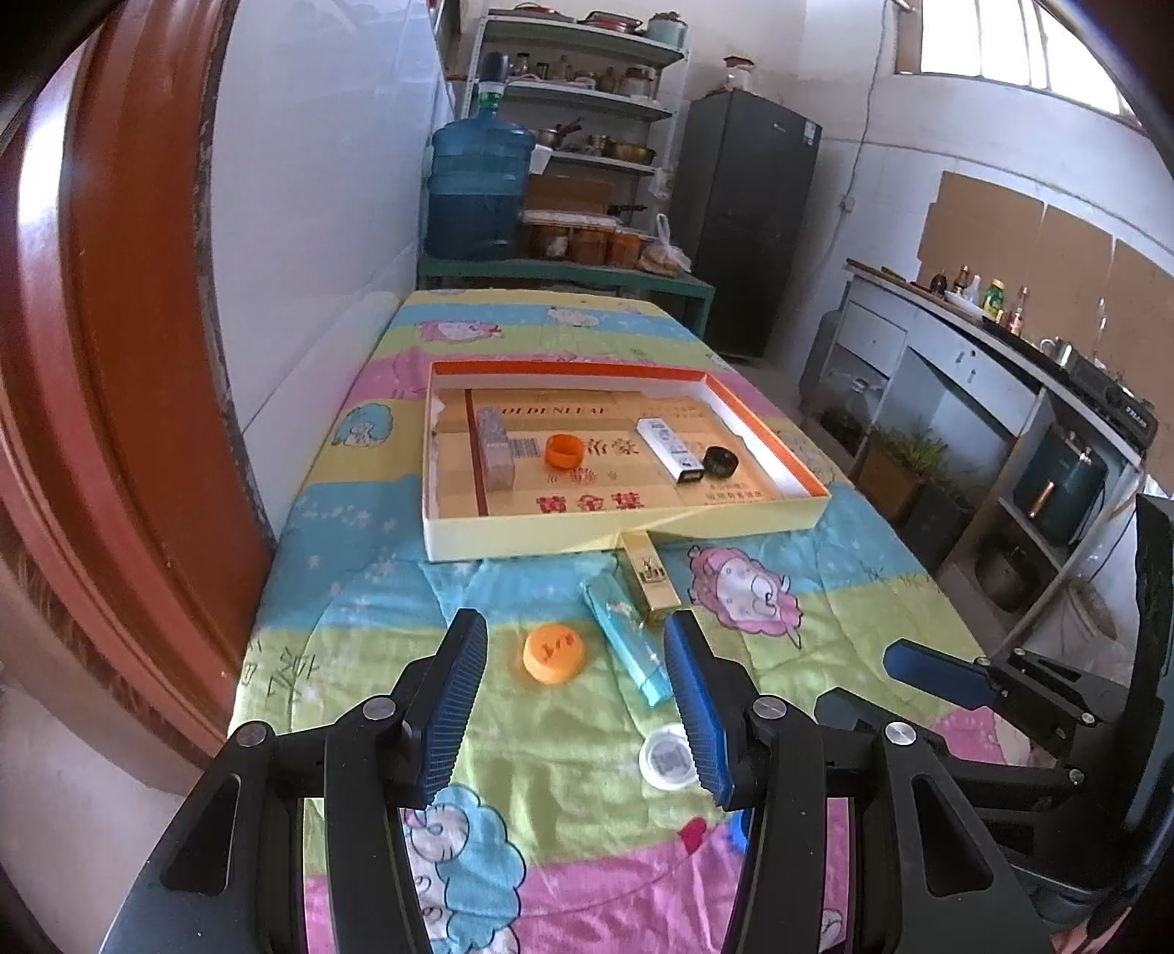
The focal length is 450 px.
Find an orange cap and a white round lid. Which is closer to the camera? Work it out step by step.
Orange cap: at (552, 654), depth ≈ 21.1 cm
White round lid: at (666, 759), depth ≈ 18.2 cm
Compare the depths: 18.2 < 21.1
Closer: white round lid
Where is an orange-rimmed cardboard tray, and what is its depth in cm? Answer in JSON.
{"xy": [548, 492], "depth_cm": 32.1}
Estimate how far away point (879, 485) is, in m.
1.266
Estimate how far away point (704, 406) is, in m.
0.476
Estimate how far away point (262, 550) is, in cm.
22.8
